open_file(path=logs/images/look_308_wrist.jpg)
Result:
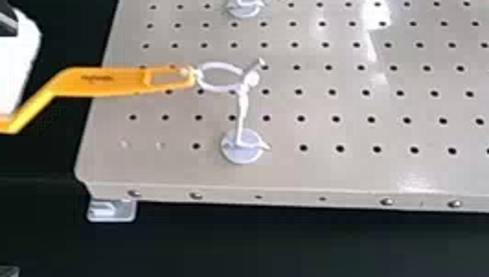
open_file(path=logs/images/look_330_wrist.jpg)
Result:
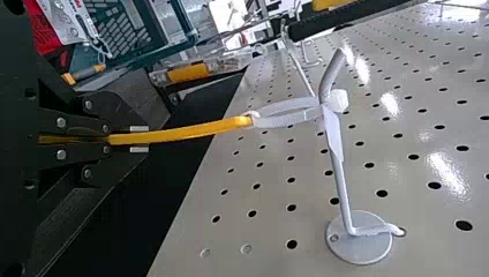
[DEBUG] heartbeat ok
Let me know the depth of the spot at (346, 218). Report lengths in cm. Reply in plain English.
13.1 centimeters or so.
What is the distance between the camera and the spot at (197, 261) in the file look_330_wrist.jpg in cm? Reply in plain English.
Approximately 16.0 centimeters.
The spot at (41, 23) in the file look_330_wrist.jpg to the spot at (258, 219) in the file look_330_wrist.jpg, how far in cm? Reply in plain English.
It's about 45.7 centimeters.
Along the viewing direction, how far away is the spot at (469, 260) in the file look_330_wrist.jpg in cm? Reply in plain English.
Approximately 11.1 centimeters.
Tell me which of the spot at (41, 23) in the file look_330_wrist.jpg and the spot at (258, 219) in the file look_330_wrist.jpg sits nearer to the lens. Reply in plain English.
I'd say the spot at (258, 219) in the file look_330_wrist.jpg.
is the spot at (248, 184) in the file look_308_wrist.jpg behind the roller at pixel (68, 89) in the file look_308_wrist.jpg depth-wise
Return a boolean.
true
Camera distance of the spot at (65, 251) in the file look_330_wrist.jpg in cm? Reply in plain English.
I'd say 36.3 centimeters.
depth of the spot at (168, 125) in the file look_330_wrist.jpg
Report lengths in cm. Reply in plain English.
It's roughly 65.5 centimeters from the lens.
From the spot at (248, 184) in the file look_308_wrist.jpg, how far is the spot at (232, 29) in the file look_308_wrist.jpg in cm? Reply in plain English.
My estimate is 17.2 centimeters.
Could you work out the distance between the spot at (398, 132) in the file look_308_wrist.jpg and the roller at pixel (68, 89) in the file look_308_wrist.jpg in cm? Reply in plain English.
About 25.6 centimeters, straight-line.
